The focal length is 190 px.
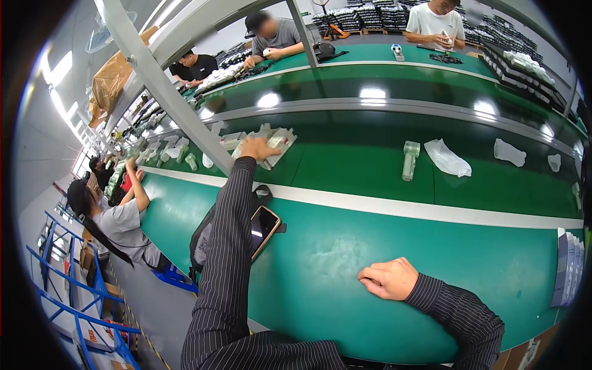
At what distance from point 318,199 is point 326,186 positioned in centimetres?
5.6

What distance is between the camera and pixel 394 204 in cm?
41.5

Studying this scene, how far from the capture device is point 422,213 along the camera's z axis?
37.3 centimetres

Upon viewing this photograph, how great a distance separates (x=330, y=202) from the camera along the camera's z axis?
462mm

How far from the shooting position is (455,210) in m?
0.357

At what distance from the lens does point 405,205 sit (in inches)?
15.95

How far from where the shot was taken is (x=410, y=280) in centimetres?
28.1

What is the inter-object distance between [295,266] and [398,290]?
244 mm

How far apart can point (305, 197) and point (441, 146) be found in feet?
1.414

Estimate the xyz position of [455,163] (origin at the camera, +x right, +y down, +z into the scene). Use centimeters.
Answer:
(40.7, -5.4, 39.6)

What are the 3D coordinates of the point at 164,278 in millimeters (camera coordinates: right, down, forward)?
(-956, 638, 873)

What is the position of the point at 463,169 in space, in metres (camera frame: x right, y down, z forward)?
(0.415, -0.037, 0.374)

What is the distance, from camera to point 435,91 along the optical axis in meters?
1.180

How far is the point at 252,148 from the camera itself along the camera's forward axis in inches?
20.13

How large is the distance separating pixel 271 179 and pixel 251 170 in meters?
0.156

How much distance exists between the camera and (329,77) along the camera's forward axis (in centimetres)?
104.2

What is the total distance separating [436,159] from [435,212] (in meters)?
0.159
